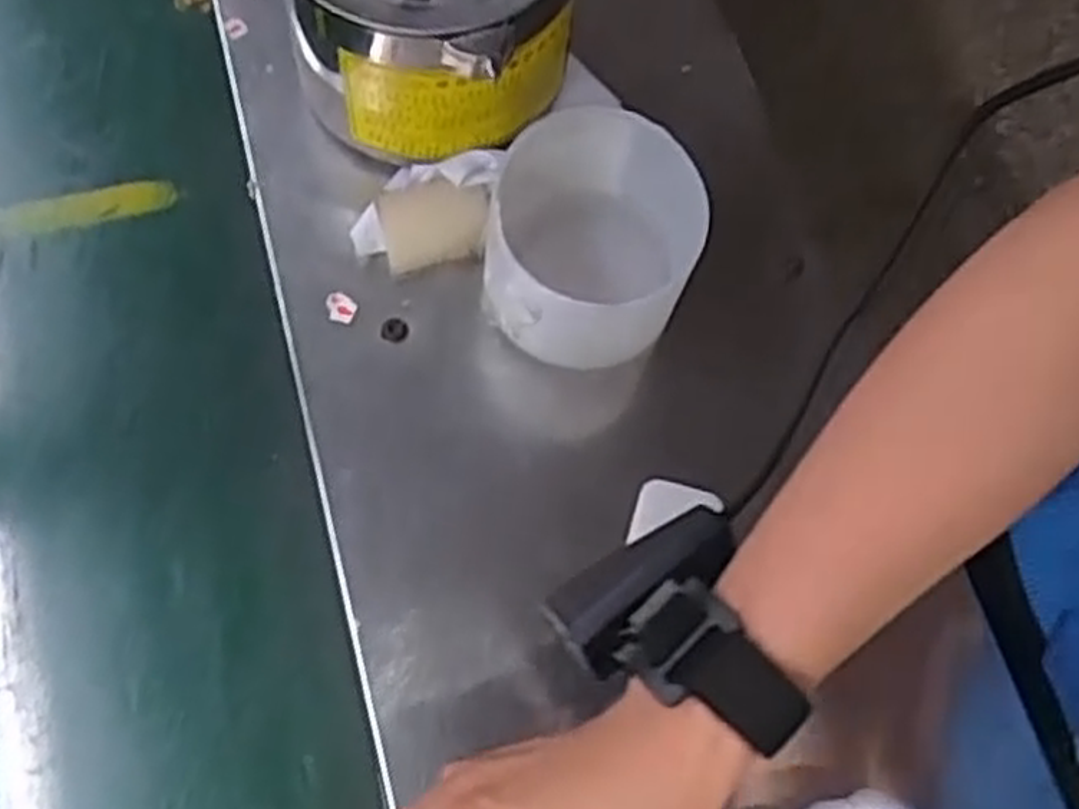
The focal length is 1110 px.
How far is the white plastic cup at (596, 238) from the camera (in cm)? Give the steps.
Edge pixels: (591, 104), (591, 369)
Actual span: about 12.0 cm
Span in the image = 369 - 104 = 265 px
Distance from the camera = focal length * actual span / span in the image = 1110 * 12.0 / 265 = 50.3 cm
